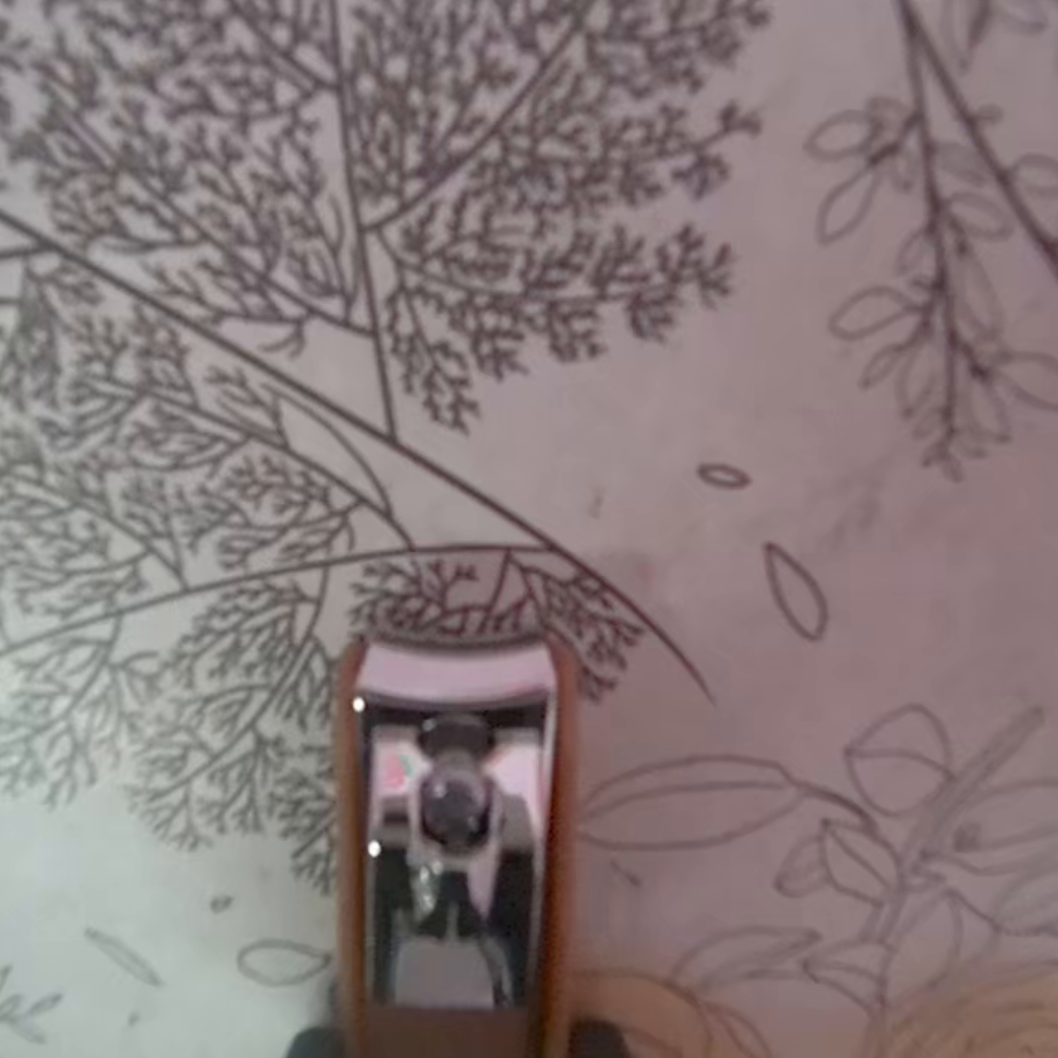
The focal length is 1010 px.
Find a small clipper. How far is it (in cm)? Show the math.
Location: (452, 717)
Edge pixels: (346, 1036), (564, 1036)
Span in the image = 564 - 346 = 218 px
Actual span: about 1.8 cm
Depth = focal length * actual span / span in the image = 1010 * 1.8 / 218 = 8.3 cm
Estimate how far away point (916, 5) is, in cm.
7.1
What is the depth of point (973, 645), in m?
0.084
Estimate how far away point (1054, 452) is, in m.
0.080
